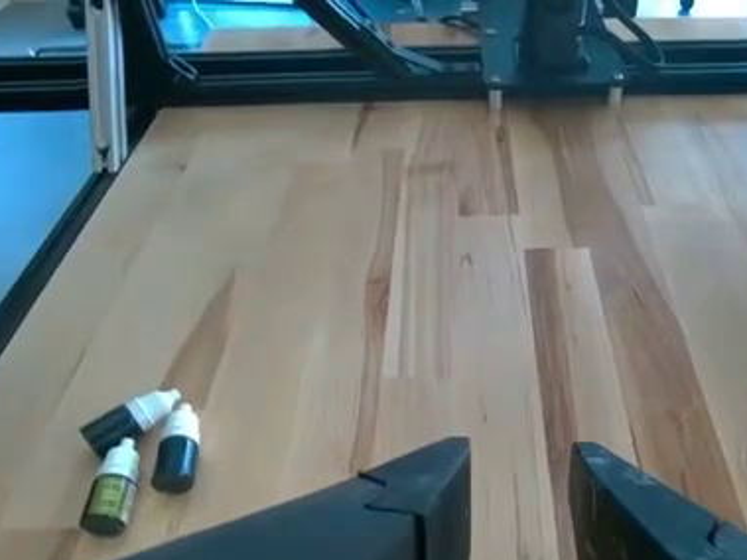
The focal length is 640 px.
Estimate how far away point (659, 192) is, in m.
0.475
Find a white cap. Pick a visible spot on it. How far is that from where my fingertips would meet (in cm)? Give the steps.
Where the fingertips would meet: at (529, 466), depth: about 10.9 cm
White cap: at (150, 405), depth: about 33.1 cm
Ahead = object depth - fingertip depth = 33.1 - 10.9 = 22.2 cm
Right of the fingertips: about -17.5 cm
Down from the fingertips: about 0.6 cm
Straight-line distance = sqrt(ahead^2 + right^2 + down^2) = sqrt(22.2^2 + (-17.5)^2 + 0.6^2) = 28.3 cm
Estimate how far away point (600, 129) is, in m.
0.540
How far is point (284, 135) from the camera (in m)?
0.544
